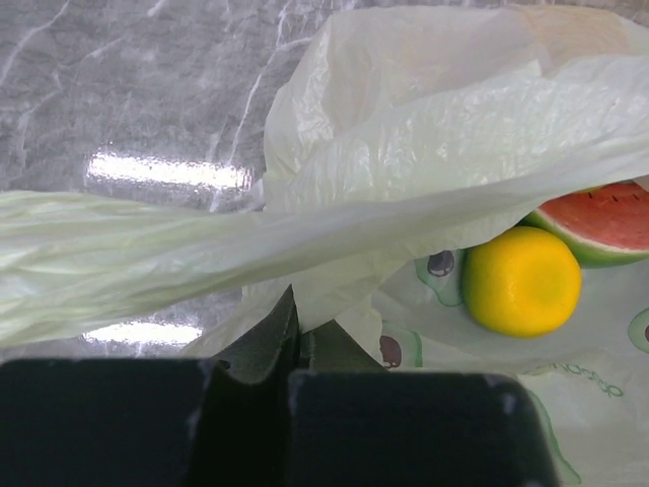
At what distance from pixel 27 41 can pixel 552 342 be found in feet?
1.49

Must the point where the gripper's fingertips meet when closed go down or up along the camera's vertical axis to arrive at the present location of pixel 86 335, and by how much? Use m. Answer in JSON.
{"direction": "down", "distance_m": 0.040}

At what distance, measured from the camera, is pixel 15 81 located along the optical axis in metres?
0.24

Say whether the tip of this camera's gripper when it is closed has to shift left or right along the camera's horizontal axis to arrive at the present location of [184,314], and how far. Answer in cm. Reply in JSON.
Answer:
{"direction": "left", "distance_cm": 8.6}

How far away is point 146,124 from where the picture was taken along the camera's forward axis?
25.4 cm

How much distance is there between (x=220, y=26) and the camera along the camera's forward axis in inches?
10.20

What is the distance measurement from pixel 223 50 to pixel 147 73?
0.168 ft

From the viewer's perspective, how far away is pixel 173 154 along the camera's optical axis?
0.26 metres

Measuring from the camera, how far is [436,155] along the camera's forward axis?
255 mm

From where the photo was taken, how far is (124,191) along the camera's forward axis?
25.3 cm

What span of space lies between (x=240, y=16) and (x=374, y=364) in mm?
261

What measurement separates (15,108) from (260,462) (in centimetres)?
28.0

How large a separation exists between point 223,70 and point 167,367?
0.868 ft

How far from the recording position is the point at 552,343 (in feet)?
1.15

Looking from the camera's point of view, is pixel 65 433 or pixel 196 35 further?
pixel 196 35

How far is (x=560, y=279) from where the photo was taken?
29.4cm

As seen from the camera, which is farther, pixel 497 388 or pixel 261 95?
pixel 261 95

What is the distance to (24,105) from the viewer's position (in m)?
0.24

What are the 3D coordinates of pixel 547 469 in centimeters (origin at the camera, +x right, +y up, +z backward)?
(1.7, -1.7, -2.9)

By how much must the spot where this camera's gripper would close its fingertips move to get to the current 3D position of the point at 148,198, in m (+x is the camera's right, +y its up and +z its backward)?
(-0.107, 0.049, -0.106)

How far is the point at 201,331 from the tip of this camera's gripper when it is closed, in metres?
0.14

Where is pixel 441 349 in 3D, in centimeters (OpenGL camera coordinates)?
(10.4, -9.0, -34.6)

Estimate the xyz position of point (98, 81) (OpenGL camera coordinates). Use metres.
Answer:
(-0.142, 0.104, -0.248)

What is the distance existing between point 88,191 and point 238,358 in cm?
22.2

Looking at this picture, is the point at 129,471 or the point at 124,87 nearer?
the point at 129,471
